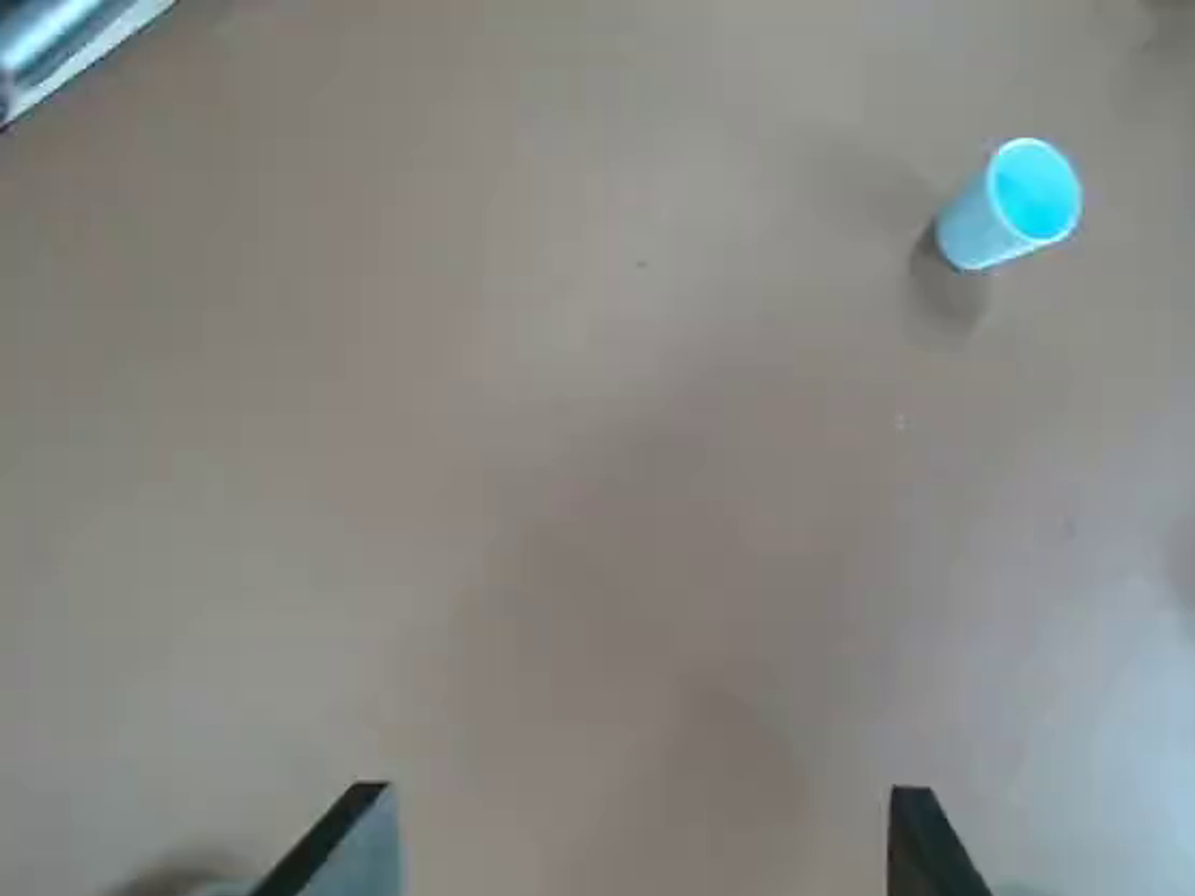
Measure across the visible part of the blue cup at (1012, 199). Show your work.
Physical size ~ 10.4 cm
Endpoints: (936, 230), (1074, 175)
Apparent size = sqrt((1074 - 936)**2 + (230 - 175)**2) = 149 px
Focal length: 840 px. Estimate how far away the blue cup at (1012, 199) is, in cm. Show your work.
Depth = focal length * physical size / apparent size = 840 * 10.4 / 149 = 58.6 cm
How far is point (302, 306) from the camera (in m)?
0.506
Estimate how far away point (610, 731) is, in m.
0.540
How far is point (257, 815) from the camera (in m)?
0.468
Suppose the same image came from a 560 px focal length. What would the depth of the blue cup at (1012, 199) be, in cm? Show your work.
Depth = focal length * physical size / apparent size = 560 * 10.4 / 149 = 39.1 cm
